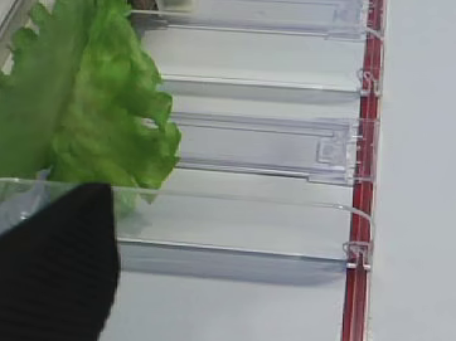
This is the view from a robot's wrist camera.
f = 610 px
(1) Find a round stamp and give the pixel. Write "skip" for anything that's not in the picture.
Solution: skip
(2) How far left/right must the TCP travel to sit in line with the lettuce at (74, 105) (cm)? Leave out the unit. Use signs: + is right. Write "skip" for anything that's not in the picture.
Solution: -11.2
